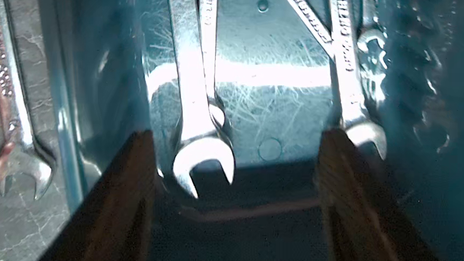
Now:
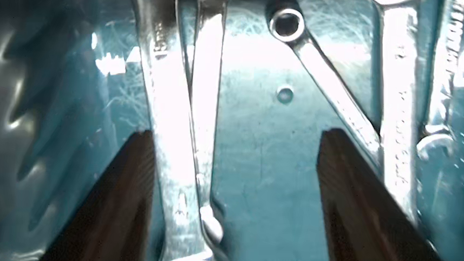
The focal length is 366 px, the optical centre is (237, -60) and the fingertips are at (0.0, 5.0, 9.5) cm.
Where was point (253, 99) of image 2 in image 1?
[241, 9]
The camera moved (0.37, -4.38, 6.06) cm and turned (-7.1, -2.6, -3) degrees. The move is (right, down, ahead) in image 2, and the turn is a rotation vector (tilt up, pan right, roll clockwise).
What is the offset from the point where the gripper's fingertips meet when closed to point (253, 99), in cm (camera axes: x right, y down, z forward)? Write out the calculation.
In image 1: (241, 9)
Lens distortion: small
With the camera's turn undone = (241, 9) rotated by (7.1, 2.6, 3) degrees = (255, -37)
Parallax in y = -37 - 99 = -136 px
Pixels from centre = -37 - (-60) = 23 px
Depth = (focal length * move down - pixels from centre * move ahead) / parallax = (366 * (-4.38) - 23 * 6.06) / (-136) = (-1603.08 - 139.38) / (-136) = -1742.46 / (-136) = 12.8 cm
Right of the camera ~ 0.6 cm
Down from the camera ~ 5.2 cm
From the fingertips = (right, down, depth) - fingertips = (0.6, 5.2, 12.8) - (0.0, 5.0, 9.5) = (0.6, 0.2, 3.3) cm
Between the fingers? no
